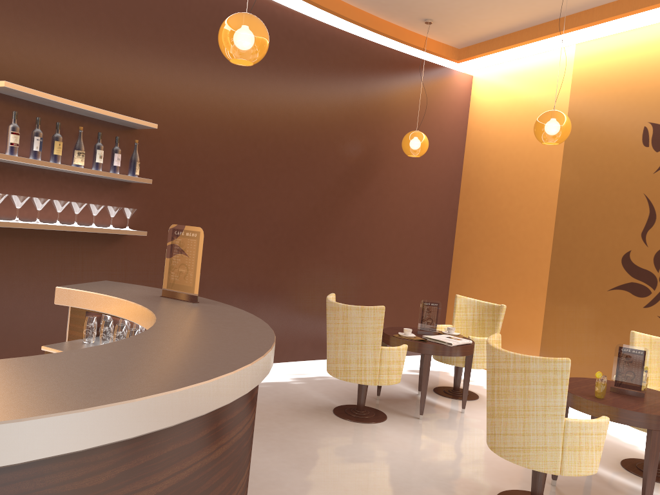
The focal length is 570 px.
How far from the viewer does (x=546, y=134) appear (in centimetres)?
472

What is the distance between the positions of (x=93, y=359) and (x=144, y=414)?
1.31 feet

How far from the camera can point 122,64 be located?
4.56m

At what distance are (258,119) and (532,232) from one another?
3309 mm

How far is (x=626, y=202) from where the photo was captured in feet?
18.3

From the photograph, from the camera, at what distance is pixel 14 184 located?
3.91 m

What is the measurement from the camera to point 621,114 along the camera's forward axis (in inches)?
224

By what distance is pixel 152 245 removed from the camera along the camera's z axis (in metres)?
4.97

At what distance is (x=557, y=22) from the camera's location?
590 cm

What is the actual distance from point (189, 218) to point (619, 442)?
4.31 metres

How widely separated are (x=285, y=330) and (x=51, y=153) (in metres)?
3.07

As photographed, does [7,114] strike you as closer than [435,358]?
Yes

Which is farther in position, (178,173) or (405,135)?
(405,135)

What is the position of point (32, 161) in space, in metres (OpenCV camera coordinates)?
(-1.95, -0.56, 3.74)

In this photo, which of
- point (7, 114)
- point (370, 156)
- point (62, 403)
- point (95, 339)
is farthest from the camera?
point (370, 156)

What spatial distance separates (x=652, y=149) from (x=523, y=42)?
1.83 m

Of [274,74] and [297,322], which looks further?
[297,322]

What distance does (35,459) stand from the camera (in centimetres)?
124

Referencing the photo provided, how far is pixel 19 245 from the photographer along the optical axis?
3992mm

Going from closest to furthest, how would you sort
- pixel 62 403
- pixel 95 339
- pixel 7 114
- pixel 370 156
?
pixel 62 403, pixel 95 339, pixel 7 114, pixel 370 156

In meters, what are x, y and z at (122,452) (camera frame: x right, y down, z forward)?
(-0.53, 0.52, 1.46)

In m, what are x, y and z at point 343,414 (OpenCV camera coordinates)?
(0.12, 1.44, 4.94)

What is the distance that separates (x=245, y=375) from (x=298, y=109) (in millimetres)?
4573
